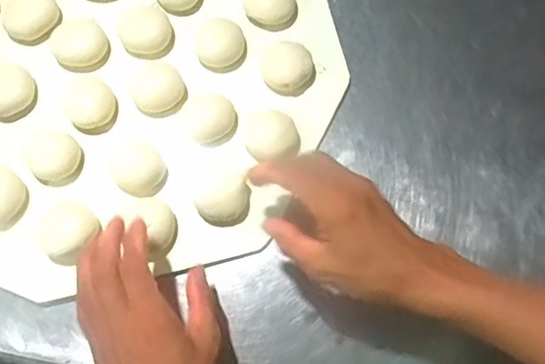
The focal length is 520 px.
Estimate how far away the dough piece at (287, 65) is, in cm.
49.7
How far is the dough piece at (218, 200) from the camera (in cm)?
46.0
